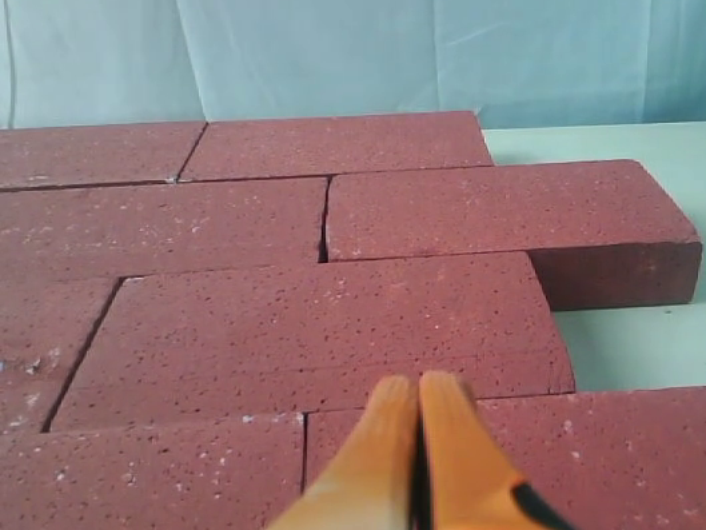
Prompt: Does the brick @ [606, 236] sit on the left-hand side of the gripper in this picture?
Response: No

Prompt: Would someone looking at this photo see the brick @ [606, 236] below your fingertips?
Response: No

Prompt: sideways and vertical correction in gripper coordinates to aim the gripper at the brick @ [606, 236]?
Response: 118 mm to the right / 67 mm down

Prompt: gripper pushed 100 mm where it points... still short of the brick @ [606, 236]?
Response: Yes

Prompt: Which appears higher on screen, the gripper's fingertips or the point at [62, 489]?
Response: The gripper's fingertips

